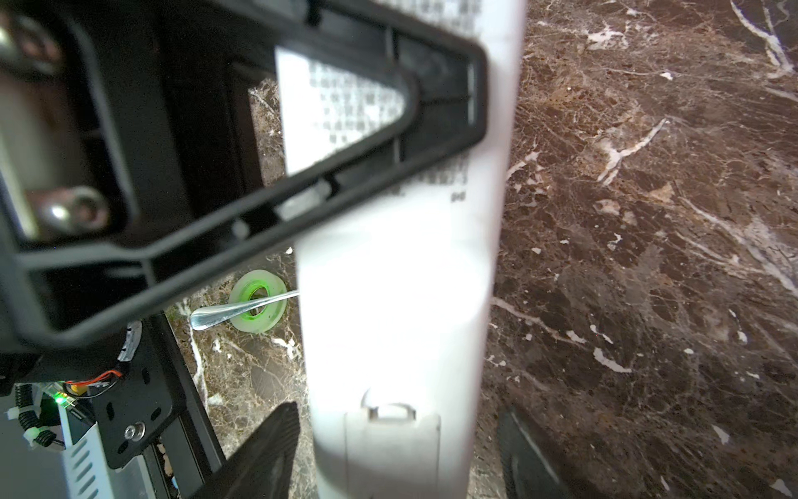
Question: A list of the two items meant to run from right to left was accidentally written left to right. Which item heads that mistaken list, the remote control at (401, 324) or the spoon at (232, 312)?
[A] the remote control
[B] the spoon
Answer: [B]

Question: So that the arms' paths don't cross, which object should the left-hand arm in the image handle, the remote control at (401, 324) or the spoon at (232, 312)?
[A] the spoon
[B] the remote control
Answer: [A]

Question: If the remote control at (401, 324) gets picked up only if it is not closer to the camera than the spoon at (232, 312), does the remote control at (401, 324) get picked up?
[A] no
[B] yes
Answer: [A]

